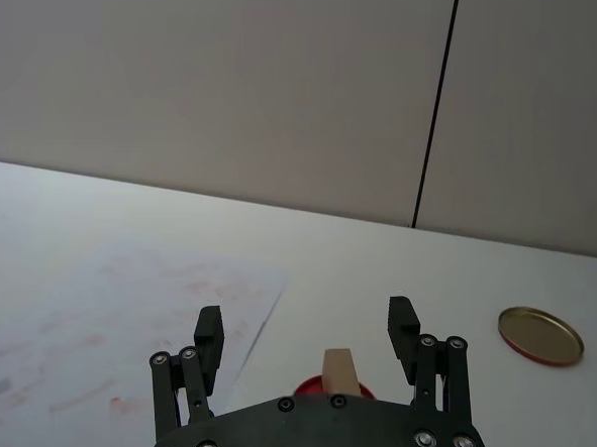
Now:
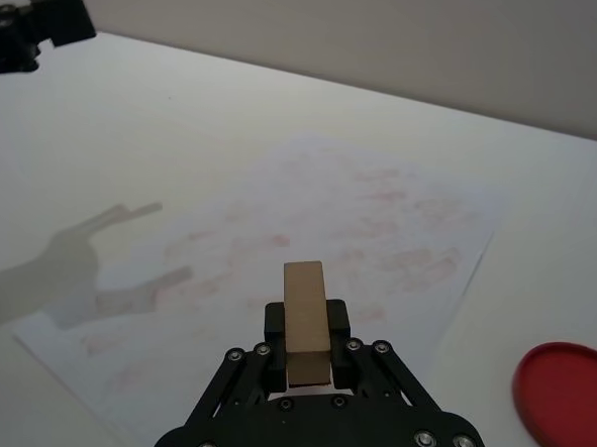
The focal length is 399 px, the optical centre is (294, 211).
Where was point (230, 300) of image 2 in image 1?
[45, 403]
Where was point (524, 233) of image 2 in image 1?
[296, 300]
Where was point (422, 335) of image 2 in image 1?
[214, 395]
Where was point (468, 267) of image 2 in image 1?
[253, 334]
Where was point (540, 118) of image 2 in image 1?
[314, 209]
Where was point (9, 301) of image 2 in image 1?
out of view
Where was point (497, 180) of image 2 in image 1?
[280, 261]
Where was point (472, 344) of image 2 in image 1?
[251, 393]
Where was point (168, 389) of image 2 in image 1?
out of view
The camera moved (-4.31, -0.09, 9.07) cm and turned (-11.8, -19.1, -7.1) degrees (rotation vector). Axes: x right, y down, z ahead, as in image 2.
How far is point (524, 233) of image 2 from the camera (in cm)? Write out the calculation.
Match in image 1: (296, 300)
Lens distortion: small
Without the rotation = (296, 300) rotated by (11.8, 19.1, 7.1) degrees = (426, 226)
Shift in x = 426 - 524 = -98 px
Pixels from centre = 426 - 294 = 132 px
Depth = (focal length * move right - pixels from centre * move ahead) / shift = (399 * (-4.31) - 132 * 9.07) / (-98) = (-1719.69 - 1197.24) / (-98) = -2916.93 / (-98) = 29.8 cm
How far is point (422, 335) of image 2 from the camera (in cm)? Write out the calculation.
Match in image 1: (214, 395)
Lens distortion: small
Without the rotation = (214, 395) rotated by (11.8, 19.1, 7.1) degrees = (334, 298)
Shift in x = 334 - 422 = -88 px
Pixels from centre = 334 - 294 = 40 px
Depth = (focal length * move right - pixels from centre * move ahead) / shift = (399 * (-4.31) - 40 * 9.07) / (-88) = (-1719.69 - 362.8) / (-88) = -2082.49 / (-88) = 23.7 cm
